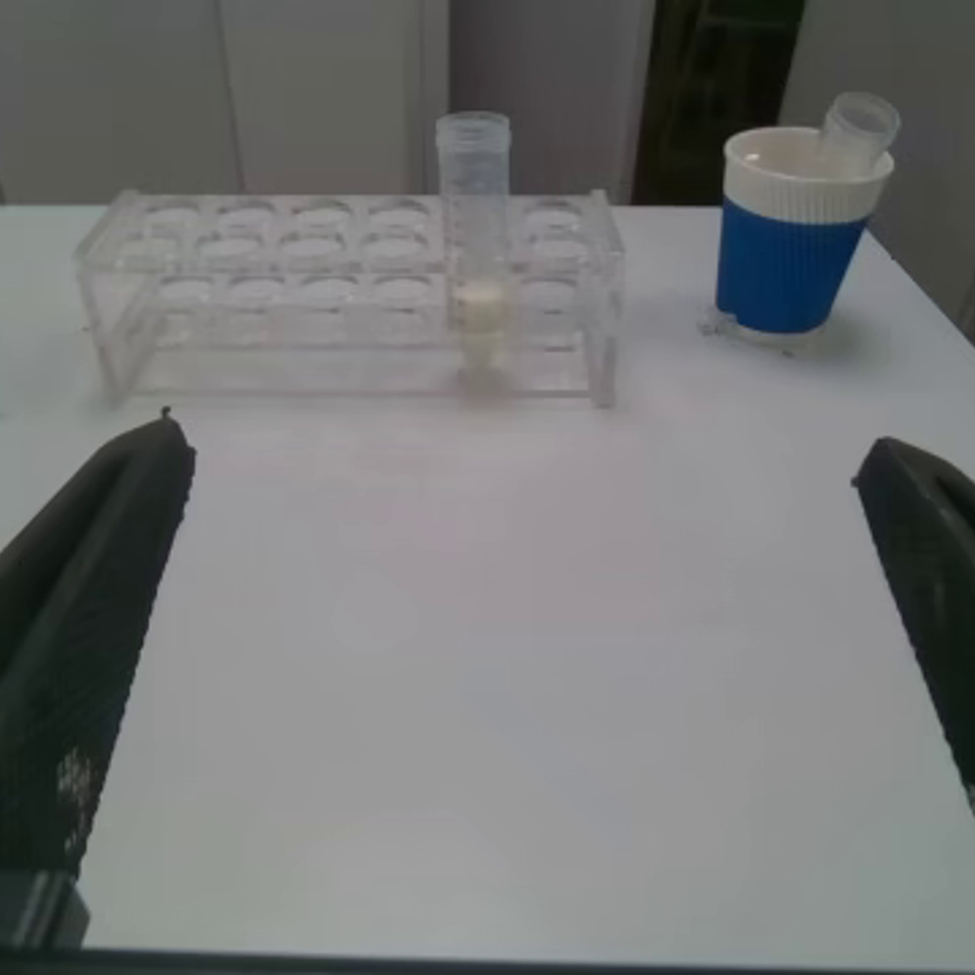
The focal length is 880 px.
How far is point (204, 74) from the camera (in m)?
1.27
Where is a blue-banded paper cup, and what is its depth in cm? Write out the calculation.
Pixel: (797, 212)
Opposite edges: (798, 336), (810, 127)
Span in pixels = sqrt((810 - 798)^2 + (336 - 127)^2) = 209 px
Physical span: about 10.5 cm
Depth = focal length * physical span / span in pixels = 880 * 10.5 / 209 = 44.2 cm
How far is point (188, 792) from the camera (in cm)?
26.0
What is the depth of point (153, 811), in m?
0.26
